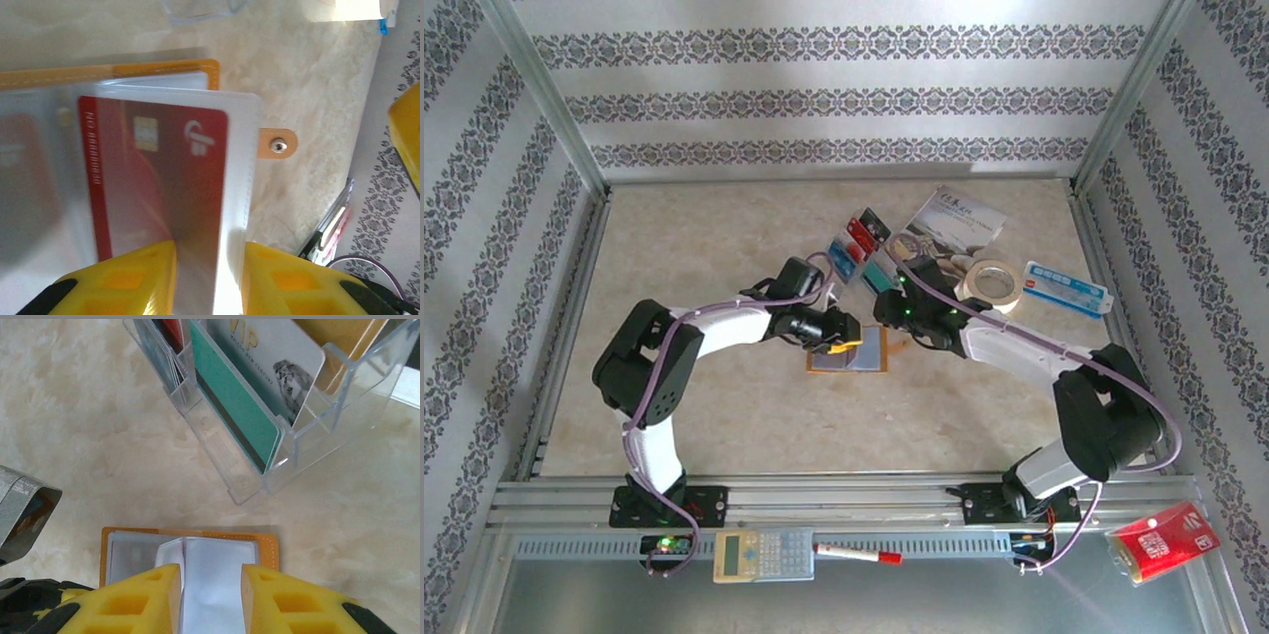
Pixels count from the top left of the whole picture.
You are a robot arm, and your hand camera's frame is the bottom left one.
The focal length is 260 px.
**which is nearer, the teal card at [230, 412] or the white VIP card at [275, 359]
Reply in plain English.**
The white VIP card, by the look of it.

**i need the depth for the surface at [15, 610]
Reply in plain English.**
The surface at [15, 610] sits about 13.3 cm away.

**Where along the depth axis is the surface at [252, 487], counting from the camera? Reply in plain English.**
The camera is 18.5 cm from the surface at [252, 487].

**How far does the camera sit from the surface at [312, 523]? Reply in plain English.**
Looks like 16.6 cm.

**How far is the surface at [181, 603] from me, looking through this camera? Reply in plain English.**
It's 18.7 cm away.

